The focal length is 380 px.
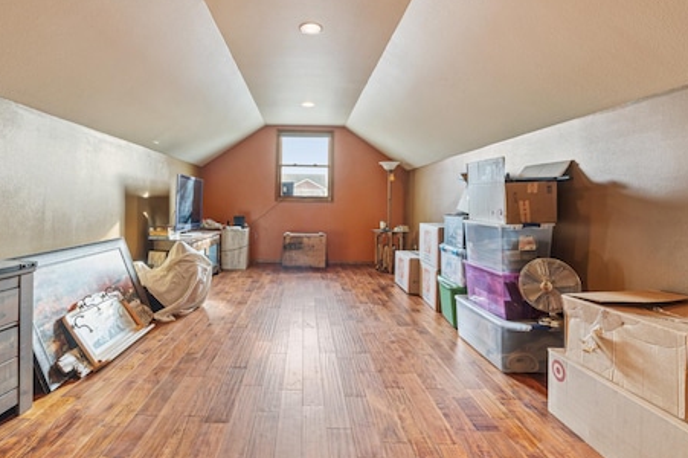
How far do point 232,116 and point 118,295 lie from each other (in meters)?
2.80

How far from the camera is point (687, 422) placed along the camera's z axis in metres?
1.51

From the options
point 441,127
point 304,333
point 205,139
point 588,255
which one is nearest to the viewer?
point 588,255

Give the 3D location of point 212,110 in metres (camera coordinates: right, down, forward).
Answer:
(-1.54, -1.38, 4.23)

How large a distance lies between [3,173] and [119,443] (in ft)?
5.81

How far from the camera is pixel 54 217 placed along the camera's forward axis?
2.65 metres

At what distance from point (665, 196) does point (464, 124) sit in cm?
190

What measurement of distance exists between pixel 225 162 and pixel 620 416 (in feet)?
20.3

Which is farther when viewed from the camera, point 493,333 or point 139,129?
point 139,129

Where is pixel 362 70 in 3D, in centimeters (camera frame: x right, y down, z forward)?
(16, -153, 362)

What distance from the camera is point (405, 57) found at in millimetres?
3082

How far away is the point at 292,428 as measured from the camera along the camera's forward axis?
1.86 meters

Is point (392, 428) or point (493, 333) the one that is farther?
point (493, 333)

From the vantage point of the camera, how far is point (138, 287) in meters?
3.43

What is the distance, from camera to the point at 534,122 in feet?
10.2

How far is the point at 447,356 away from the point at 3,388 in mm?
2612

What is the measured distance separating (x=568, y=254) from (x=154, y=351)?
3.02 meters

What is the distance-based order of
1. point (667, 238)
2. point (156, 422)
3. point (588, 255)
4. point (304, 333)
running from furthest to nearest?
1. point (304, 333)
2. point (588, 255)
3. point (667, 238)
4. point (156, 422)

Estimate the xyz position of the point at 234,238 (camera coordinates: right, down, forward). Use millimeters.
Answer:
(-1795, 143, 6008)

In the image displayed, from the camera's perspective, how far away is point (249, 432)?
1.80 meters

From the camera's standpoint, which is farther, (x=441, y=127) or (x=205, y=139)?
(x=205, y=139)

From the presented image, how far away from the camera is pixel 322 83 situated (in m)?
4.06

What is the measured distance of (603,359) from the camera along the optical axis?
6.19 ft
